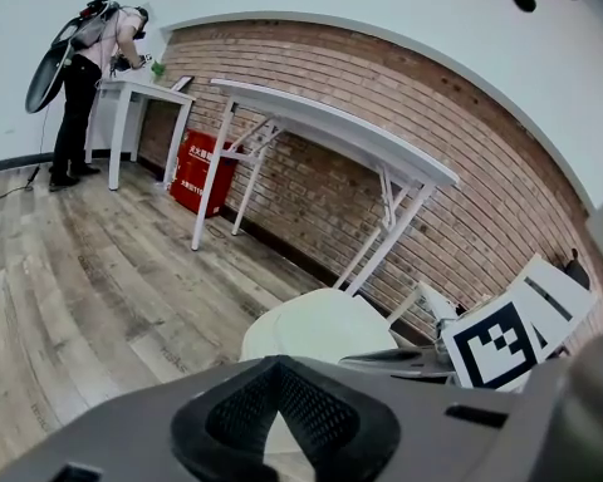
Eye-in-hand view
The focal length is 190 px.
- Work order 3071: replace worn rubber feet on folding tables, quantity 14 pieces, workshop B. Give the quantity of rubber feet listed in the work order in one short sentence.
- The work order lists 14 pieces.
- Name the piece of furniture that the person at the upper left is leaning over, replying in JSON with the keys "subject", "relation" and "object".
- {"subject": "person", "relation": "leaning over", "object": "white table"}
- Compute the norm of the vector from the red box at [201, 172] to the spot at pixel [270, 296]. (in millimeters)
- About 885 millimeters.
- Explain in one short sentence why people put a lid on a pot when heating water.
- A lid traps heat and steam so the water boils faster.
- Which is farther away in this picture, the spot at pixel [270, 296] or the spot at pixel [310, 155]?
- It would be the spot at pixel [310, 155].
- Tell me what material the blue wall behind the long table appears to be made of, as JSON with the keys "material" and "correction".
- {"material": "brick", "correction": "The wall behind the long table is brownish, not blue."}
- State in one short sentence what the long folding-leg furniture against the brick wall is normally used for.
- It is normally used as a surface to put things on or work at.
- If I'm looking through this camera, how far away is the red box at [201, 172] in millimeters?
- Maybe 1069 millimeters.
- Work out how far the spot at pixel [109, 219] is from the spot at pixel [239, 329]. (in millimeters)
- About 911 millimeters, straight-line.
